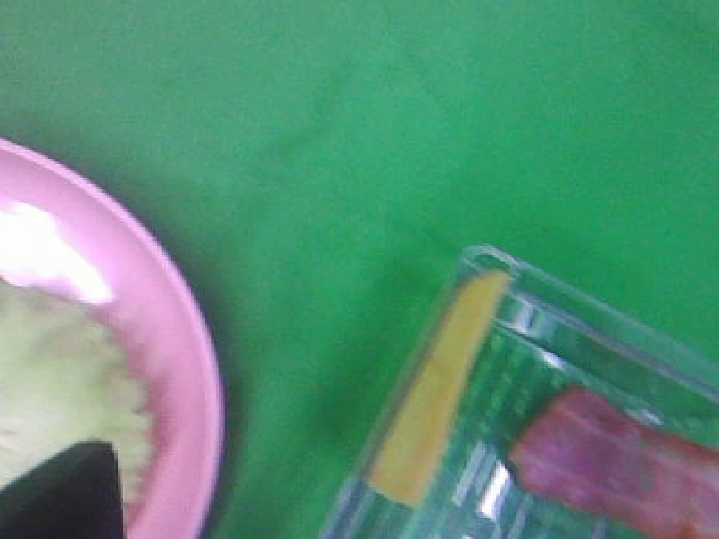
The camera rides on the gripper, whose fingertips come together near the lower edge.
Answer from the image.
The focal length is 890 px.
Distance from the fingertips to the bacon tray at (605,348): 253 mm.
